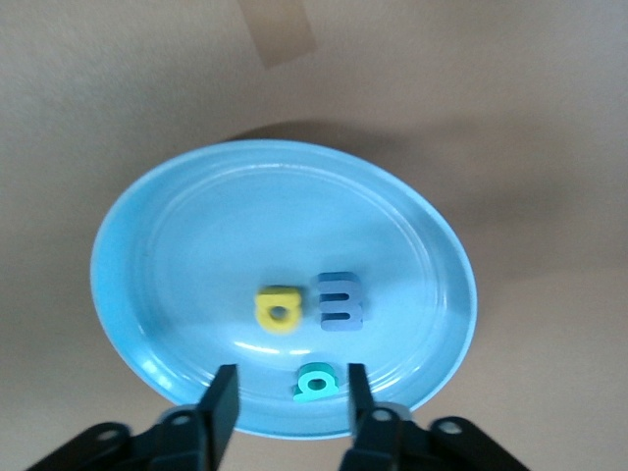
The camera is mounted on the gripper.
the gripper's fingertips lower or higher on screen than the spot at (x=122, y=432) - higher
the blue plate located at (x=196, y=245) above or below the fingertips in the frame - above
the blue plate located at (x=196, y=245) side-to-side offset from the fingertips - 53 millimetres to the left
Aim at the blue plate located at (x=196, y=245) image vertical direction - up
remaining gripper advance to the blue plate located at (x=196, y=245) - 41 millimetres
